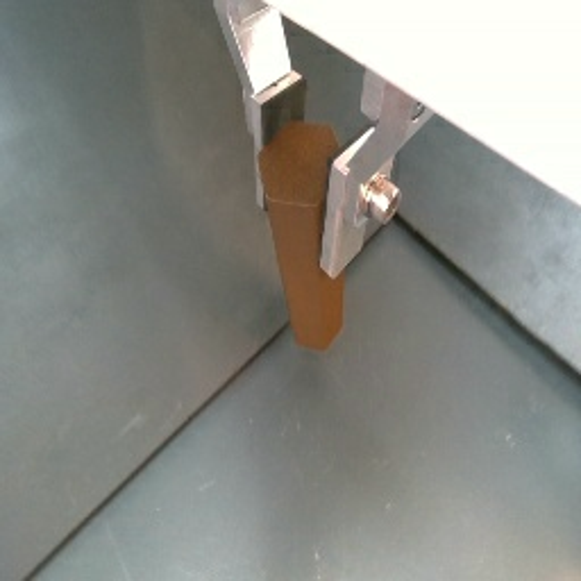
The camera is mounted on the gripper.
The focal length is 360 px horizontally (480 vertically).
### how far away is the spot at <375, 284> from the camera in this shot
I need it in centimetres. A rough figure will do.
26

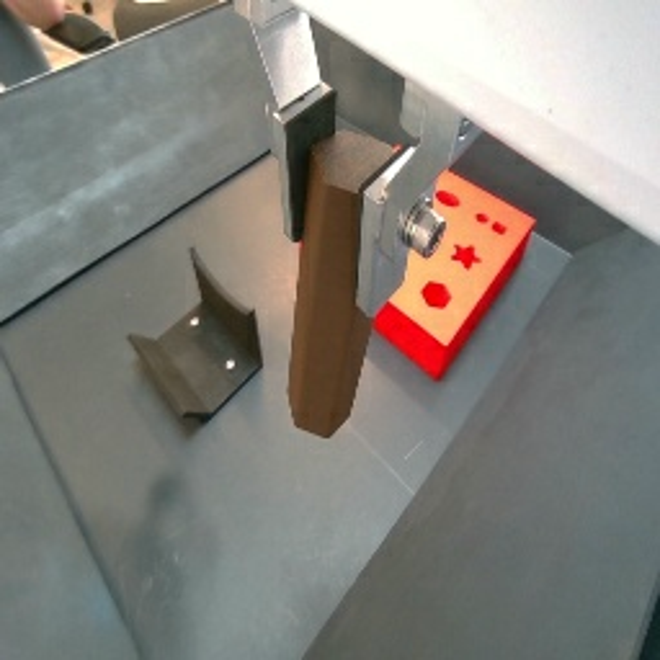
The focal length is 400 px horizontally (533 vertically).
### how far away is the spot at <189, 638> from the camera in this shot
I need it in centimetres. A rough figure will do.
34

